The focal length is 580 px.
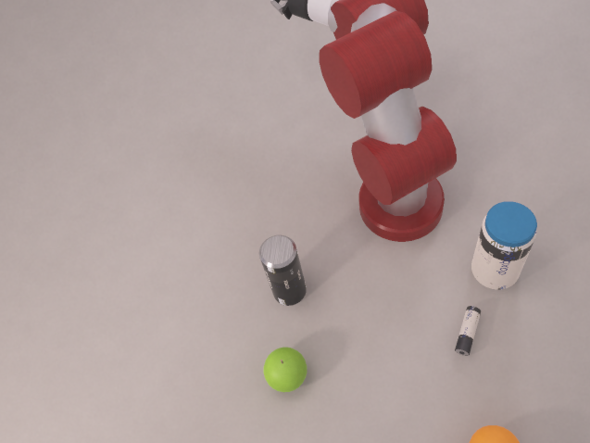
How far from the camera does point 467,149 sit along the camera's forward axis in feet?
3.382

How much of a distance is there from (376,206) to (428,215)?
8.5cm

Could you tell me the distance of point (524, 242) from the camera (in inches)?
30.17

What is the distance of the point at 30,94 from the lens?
1.248 metres

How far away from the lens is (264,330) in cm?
89.8

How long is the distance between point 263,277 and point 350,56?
0.386m

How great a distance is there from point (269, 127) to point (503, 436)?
2.204 ft

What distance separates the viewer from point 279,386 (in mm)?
809

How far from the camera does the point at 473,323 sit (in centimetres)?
84.0

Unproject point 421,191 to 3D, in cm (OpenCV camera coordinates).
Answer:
(19.6, -4.7, 89.4)

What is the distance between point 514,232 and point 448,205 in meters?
0.210

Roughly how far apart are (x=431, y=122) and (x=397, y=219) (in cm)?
17.6

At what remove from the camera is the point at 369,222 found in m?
0.948

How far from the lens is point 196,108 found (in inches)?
45.93

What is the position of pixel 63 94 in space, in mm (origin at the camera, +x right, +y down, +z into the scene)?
(-485, -265, 1235)

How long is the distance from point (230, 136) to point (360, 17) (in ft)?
1.233

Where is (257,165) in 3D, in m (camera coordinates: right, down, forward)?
(-0.069, -0.103, 1.071)

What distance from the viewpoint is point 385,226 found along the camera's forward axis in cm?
92.7
